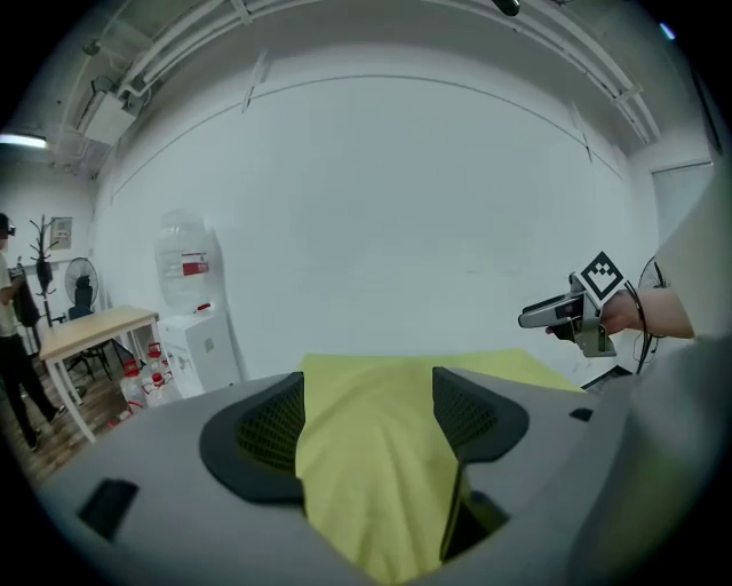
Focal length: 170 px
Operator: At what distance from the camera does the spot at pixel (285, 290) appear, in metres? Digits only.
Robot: 0.765
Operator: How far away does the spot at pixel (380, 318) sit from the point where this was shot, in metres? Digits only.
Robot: 0.769
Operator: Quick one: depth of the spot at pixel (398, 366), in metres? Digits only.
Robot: 0.529
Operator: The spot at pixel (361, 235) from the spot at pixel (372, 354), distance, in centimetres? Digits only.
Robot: 54.9
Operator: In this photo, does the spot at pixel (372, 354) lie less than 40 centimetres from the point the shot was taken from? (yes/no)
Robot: No.
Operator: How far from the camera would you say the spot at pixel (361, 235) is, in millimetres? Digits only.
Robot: 714
